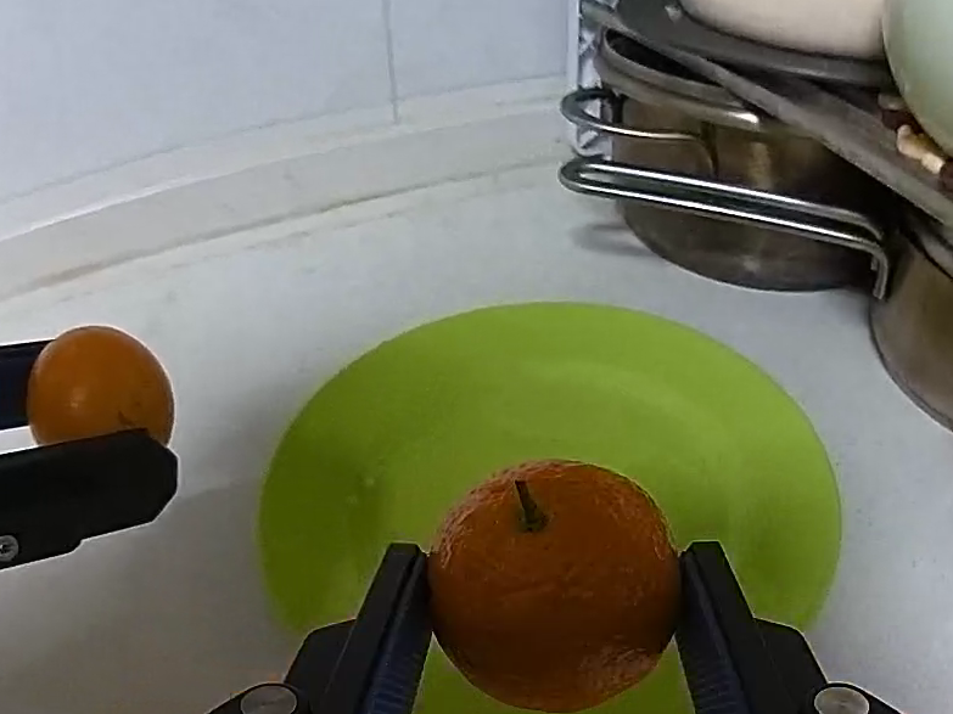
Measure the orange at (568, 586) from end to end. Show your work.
Real size ≈ 3.6 cm
Opposite edges: (430, 586), (677, 586)
Size in the image = 677 - 430 = 247 px
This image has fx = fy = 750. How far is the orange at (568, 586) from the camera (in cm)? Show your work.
Depth = focal length × real size / size in the image = 750 × 3.6 / 247 = 10.9 cm
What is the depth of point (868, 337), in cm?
38.0
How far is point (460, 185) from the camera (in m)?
0.51
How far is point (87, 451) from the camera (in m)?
0.11
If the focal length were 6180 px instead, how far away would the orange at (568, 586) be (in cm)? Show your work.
Depth = focal length × real size / size in the image = 6180 × 3.6 / 247 = 90.1 cm
